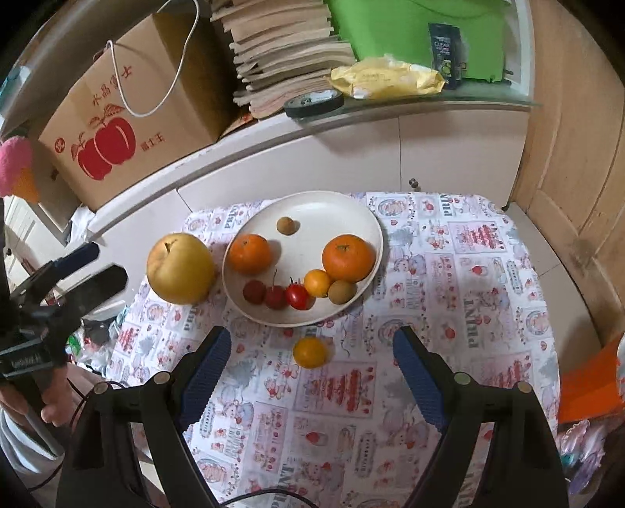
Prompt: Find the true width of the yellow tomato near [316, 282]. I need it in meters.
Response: 0.028 meters

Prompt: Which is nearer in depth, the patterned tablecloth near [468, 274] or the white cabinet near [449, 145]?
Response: The patterned tablecloth

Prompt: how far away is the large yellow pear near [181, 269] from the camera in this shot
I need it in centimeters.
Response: 24.5 centimeters

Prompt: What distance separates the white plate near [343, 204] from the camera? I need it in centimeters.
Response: 30.8 centimeters

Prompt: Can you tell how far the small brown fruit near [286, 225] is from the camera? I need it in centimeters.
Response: 31.0 centimeters

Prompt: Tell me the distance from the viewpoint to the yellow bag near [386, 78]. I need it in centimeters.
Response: 25.1 centimeters

